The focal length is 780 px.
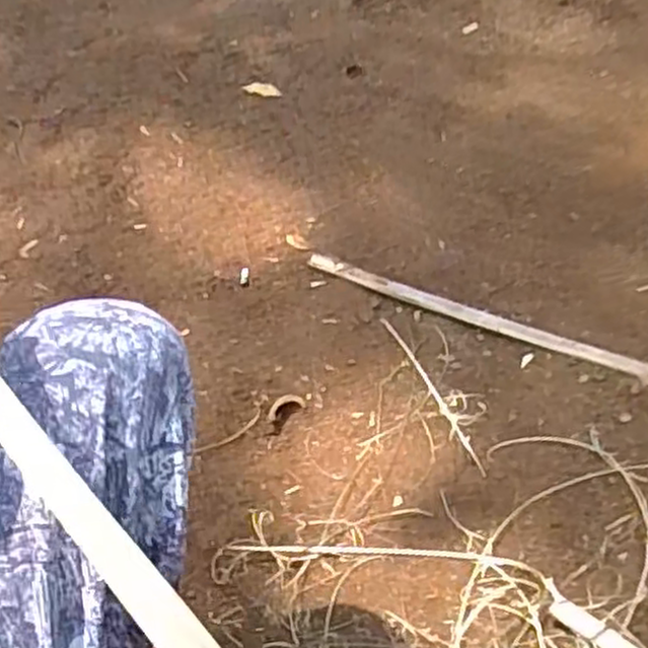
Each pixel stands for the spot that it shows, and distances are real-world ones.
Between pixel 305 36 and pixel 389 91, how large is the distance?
249mm

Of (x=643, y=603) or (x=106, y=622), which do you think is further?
(x=643, y=603)

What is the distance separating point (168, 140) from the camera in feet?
4.434

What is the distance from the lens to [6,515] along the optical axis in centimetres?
42.1

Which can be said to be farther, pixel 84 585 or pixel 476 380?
pixel 476 380

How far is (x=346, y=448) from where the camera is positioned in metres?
0.910

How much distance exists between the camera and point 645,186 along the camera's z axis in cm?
121.5

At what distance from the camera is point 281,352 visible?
3.325 feet

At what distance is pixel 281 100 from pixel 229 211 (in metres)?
0.283

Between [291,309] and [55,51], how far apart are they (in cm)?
86.6

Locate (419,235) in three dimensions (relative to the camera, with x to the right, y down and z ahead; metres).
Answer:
(0.133, -0.120, 1.172)

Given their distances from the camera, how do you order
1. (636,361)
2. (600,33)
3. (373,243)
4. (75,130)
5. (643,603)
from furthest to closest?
(600,33) > (75,130) > (373,243) > (636,361) > (643,603)

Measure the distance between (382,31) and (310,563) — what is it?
1.114m

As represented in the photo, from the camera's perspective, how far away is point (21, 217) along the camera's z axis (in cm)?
121.4

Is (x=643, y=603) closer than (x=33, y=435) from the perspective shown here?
No

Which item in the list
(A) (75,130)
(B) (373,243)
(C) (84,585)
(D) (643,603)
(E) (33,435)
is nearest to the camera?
(E) (33,435)

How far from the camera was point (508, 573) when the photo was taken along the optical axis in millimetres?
796

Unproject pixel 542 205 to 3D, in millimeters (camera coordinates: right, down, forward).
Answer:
(310, -163, 1202)

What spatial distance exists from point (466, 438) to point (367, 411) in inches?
4.75

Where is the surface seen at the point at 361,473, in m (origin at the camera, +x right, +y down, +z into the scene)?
(0.043, 0.173, 0.887)

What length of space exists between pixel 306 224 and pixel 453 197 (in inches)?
8.74

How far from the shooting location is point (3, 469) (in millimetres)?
428

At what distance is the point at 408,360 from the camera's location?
1.000 meters
